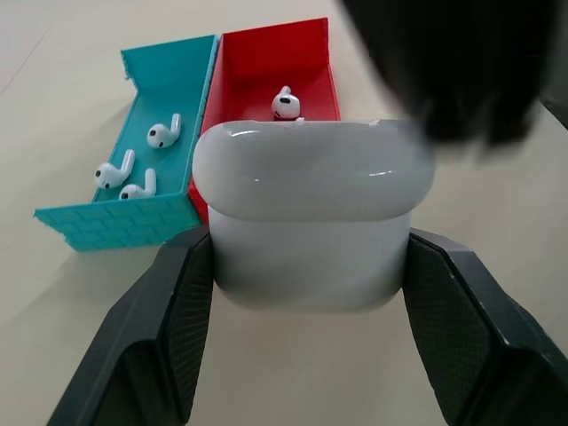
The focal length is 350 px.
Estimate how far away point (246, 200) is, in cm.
7.6
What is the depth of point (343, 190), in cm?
7.4
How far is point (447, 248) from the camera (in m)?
0.078
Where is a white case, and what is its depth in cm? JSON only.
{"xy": [310, 214], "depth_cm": 7.7}
